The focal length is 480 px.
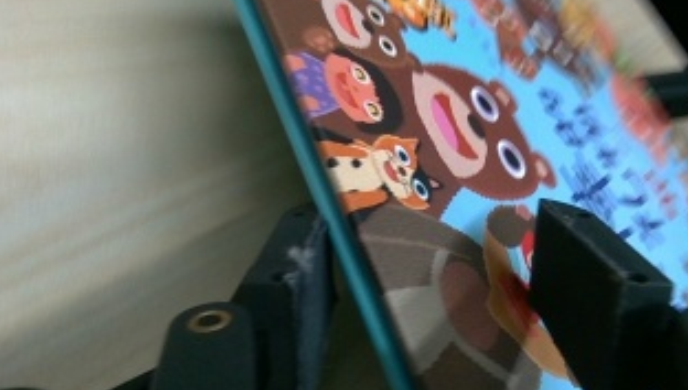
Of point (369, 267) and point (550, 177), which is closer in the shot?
point (369, 267)

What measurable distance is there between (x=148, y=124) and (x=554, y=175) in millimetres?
132

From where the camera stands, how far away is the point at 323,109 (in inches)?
3.75

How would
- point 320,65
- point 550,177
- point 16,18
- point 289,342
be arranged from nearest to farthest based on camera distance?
point 289,342, point 320,65, point 16,18, point 550,177

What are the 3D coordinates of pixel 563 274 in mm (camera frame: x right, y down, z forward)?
(41, 15, 85)

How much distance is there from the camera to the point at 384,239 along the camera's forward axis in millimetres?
87

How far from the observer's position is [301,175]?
150 millimetres

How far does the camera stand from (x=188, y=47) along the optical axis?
14.9 cm

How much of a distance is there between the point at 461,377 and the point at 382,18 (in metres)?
0.106

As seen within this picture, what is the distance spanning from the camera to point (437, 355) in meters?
0.080

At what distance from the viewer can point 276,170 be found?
14.6 centimetres

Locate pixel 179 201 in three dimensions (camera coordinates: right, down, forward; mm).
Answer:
(-42, 2, 128)

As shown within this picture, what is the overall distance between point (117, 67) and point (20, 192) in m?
0.042

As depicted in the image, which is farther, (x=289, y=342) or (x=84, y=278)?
(x=84, y=278)

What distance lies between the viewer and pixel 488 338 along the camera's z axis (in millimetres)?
90

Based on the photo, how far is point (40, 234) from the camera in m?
0.110

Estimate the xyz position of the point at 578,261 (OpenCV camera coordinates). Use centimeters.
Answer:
(4.1, 1.2, 7.9)

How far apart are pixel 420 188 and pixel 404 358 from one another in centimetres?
3.8

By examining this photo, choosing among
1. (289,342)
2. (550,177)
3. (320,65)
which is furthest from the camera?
(550,177)

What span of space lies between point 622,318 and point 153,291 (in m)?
0.098

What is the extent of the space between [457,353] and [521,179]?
83 millimetres

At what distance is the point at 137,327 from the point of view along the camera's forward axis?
4.37 inches

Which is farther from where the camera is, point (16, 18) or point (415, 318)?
point (16, 18)
